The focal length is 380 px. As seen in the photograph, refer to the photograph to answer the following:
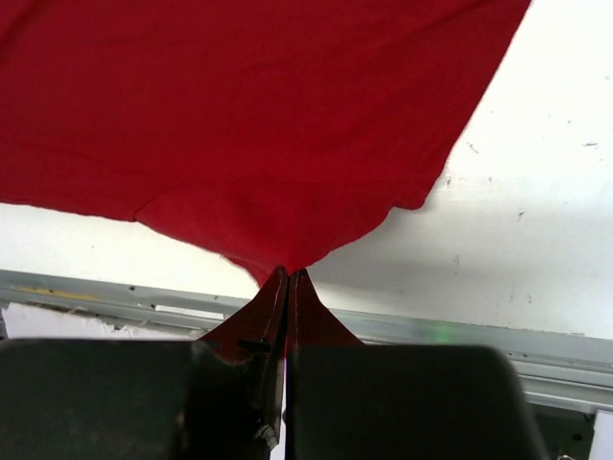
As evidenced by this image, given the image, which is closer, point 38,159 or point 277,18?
point 277,18

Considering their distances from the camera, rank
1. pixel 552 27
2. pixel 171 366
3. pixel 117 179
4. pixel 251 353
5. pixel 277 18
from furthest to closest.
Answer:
pixel 117 179 → pixel 277 18 → pixel 552 27 → pixel 251 353 → pixel 171 366

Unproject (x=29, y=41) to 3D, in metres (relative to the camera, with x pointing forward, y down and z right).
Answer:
(0.311, -0.156, -0.229)

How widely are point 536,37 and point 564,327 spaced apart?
18.9 centimetres

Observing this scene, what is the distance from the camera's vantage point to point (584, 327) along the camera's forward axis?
0.25 metres

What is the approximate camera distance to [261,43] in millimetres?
258

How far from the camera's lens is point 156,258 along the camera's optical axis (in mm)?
343

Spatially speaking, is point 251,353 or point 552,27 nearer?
point 251,353

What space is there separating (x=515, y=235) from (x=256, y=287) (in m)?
0.20

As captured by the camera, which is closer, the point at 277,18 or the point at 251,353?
the point at 251,353

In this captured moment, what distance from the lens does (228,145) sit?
0.29 m

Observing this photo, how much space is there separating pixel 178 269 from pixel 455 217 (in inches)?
9.30

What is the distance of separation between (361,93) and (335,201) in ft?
0.24

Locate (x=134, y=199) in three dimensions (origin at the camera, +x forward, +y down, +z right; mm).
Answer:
(319, -26, -146)

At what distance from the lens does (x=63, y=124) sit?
12.95 inches

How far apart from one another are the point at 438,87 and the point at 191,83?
17.5 centimetres

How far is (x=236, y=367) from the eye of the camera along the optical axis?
1.61 inches

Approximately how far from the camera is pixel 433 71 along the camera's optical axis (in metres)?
0.23

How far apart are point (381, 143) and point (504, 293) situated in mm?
135

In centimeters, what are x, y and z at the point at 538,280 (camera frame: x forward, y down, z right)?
(25.2, 3.4, 15.7)

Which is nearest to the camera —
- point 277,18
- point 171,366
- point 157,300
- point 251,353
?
point 171,366

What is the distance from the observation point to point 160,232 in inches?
12.87

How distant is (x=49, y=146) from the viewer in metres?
0.34
